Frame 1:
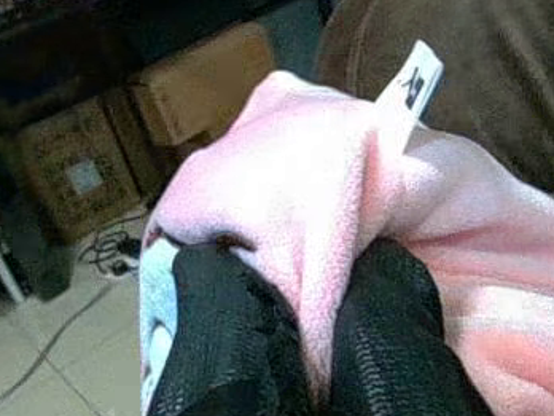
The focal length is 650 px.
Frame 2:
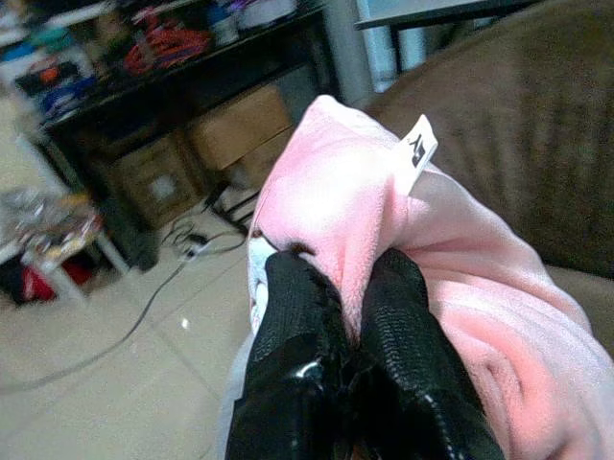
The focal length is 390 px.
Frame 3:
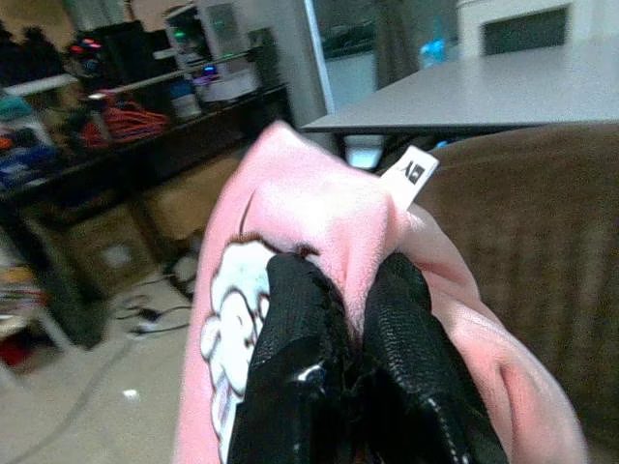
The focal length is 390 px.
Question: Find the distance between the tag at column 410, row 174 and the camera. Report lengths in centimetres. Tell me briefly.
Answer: Maybe 11.2 centimetres.

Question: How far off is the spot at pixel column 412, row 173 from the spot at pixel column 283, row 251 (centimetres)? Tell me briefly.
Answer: ~4.4 centimetres

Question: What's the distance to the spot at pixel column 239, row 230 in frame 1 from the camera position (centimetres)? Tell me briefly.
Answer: It's roughly 8.4 centimetres from the lens.

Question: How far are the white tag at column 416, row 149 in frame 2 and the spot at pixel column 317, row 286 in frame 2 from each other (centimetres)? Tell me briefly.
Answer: It's about 4.8 centimetres.

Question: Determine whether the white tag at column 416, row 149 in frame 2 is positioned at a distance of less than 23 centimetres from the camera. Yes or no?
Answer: Yes

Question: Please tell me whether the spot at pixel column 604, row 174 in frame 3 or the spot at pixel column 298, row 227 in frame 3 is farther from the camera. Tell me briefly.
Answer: I think the spot at pixel column 604, row 174 in frame 3.

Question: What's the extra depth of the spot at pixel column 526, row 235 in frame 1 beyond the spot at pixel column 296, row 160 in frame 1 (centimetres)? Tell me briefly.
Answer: By about 3.1 centimetres.

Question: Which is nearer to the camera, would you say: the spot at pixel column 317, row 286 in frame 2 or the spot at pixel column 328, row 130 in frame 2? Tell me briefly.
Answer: the spot at pixel column 317, row 286 in frame 2

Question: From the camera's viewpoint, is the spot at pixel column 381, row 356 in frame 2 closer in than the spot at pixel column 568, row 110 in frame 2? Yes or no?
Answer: Yes

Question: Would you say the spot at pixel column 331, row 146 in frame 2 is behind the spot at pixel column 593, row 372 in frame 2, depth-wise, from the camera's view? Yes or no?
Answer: Yes

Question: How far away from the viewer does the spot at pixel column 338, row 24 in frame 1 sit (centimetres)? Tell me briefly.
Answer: Estimated at 70.9 centimetres.

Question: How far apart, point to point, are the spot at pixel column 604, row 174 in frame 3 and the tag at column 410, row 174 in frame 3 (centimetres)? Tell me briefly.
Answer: Around 50.6 centimetres, point to point.

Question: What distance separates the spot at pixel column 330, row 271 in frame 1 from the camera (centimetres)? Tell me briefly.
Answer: 7.5 centimetres.

